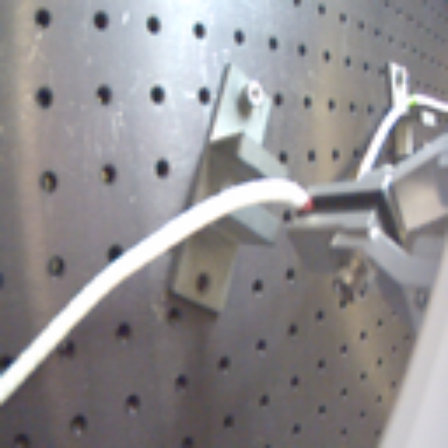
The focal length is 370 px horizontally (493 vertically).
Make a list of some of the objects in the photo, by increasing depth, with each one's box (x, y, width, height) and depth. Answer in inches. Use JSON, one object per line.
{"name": "gray plastic bracket", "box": [172, 66, 115, 246], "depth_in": 5.9}
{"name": "metal screw", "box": [242, 80, 24, 28], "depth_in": 7.1}
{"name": "white cable", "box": [357, 105, 53, 73], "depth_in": 10.5}

